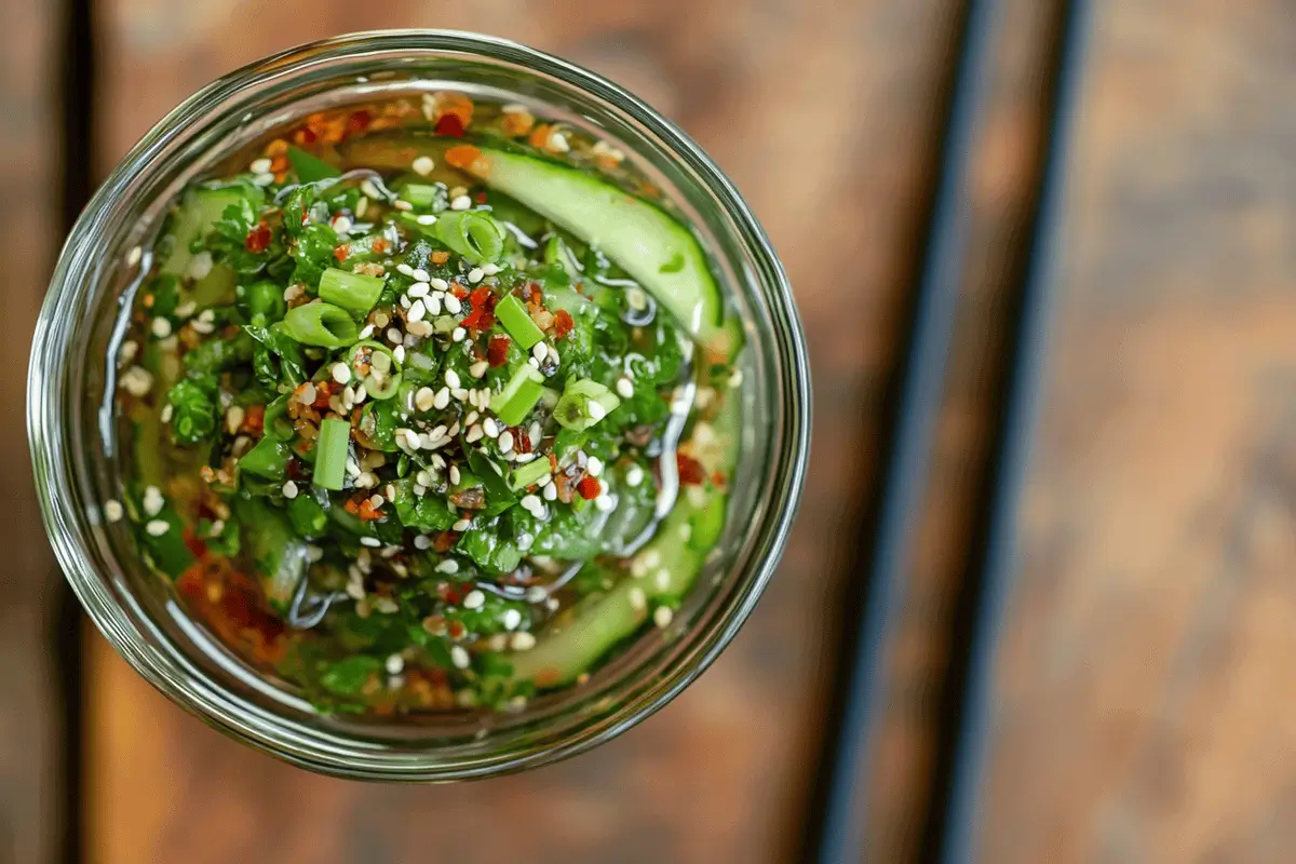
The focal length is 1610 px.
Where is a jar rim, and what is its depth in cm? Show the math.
Position in the image: (66, 463)
Endpoints: (40, 502), (792, 302)
Size in the image = √((792 − 40)² + (502 − 302)²) = 778 px
Physical size ≈ 9.4 cm
Depth = focal length × physical size ÷ size in the image = 1610 × 9.4 ÷ 778 = 19.5 cm
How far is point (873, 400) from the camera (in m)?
0.225
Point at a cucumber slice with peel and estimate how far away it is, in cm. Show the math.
Position in the image: (616, 232)
Endpoints: (484, 149), (721, 307)
Size in the image = √((721 − 484)² + (307 − 149)²) = 285 px
Physical size ≈ 3.5 cm
Depth = focal length × physical size ÷ size in the image = 1610 × 3.5 ÷ 285 = 19.8 cm
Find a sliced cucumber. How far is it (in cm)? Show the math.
Position in the image: (626, 597)
Endpoints: (540, 688), (738, 401)
Size in the image = √((738 − 540)² + (688 − 401)²) = 349 px
Physical size ≈ 4.4 cm
Depth = focal length × physical size ÷ size in the image = 1610 × 4.4 ÷ 349 = 20.3 cm
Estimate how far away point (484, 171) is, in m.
0.195
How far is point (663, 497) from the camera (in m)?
0.200
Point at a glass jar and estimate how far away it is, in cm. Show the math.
Position in the image: (92, 427)
Endpoints: (34, 355), (798, 472)
Size in the image = √((798 − 34)² + (472 − 355)²) = 773 px
Physical size ≈ 9.5 cm
Depth = focal length × physical size ÷ size in the image = 1610 × 9.5 ÷ 773 = 19.8 cm
